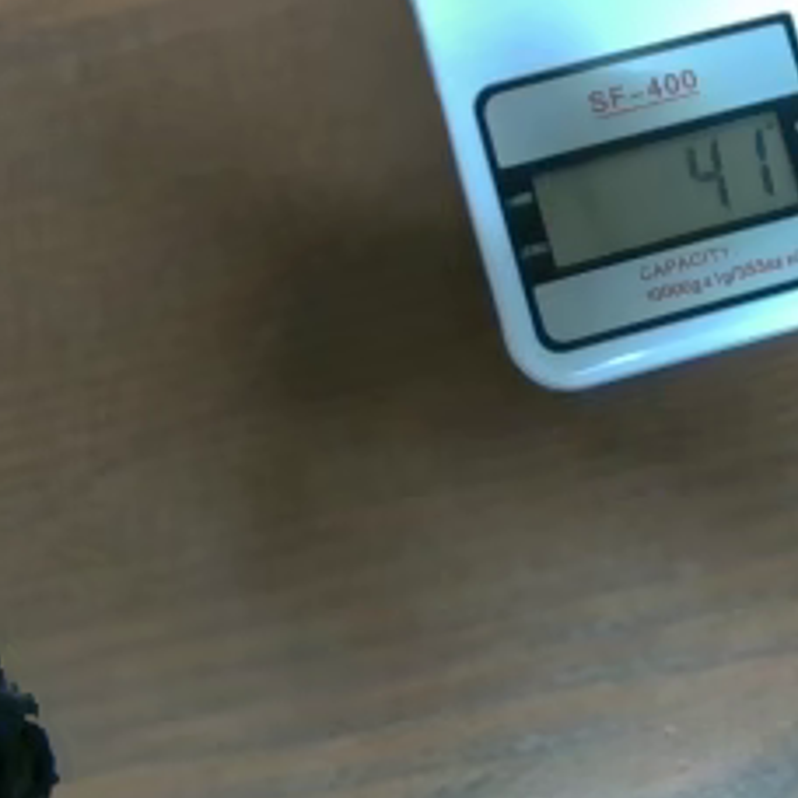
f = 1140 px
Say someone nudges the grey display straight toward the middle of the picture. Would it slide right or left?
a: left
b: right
a: left
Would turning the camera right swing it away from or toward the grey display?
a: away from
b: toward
b: toward
